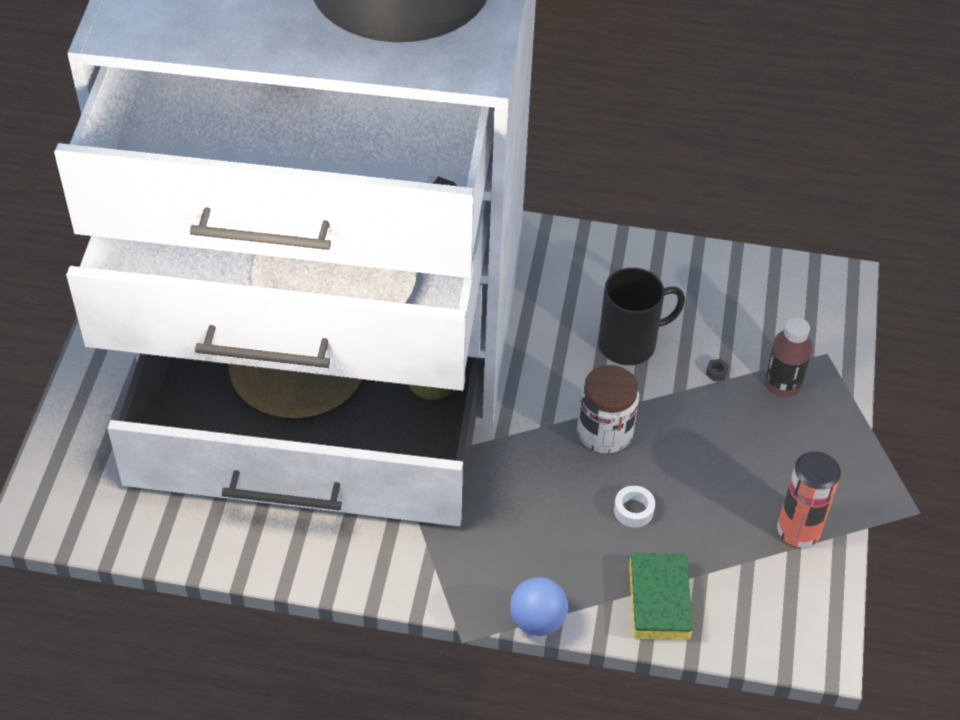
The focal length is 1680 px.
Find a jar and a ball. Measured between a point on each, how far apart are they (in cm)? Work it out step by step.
Jar: pixel (608, 409), depth ≈ 203.4 cm
Ball: pixel (539, 606), depth ≈ 189.8 cm
Gap in the image plane ≈ 23.6 cm
Depth gap = 203.4 - 189.8 = 13.6 cm
Straight-line distance = √(gap in the image plane² + depth gap²) = √(23.6² + 13.6²) = 27.2 cm
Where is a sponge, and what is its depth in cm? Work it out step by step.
Location: (660, 596)
Opposite edges: (631, 598), (689, 594)
Apparent size = √((689 - 631)² + (598 - 594)²) = 58 px
True size ≈ 6.9 cm
Depth = focal length · true size / apparent size = 1680 · 6.9 / 58 = 199.9 cm
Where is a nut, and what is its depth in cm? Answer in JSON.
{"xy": [715, 374], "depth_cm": 217.2}
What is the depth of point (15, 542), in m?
2.008
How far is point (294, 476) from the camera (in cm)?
197.9
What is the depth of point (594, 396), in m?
2.037
